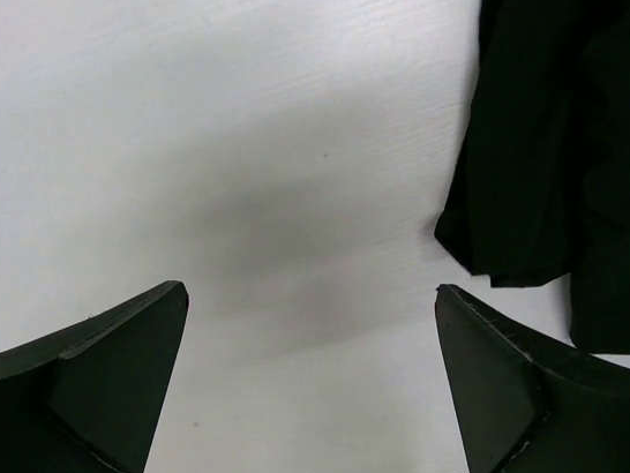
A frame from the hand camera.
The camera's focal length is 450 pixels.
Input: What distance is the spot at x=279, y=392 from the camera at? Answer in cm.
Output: 31.7 cm
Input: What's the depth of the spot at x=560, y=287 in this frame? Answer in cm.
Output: 28.7 cm
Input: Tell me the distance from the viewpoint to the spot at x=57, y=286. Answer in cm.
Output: 27.1 cm
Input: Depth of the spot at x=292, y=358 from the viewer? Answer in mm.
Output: 304 mm
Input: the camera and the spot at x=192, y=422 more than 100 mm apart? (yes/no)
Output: Yes
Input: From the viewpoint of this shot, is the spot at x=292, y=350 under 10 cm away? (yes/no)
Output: No
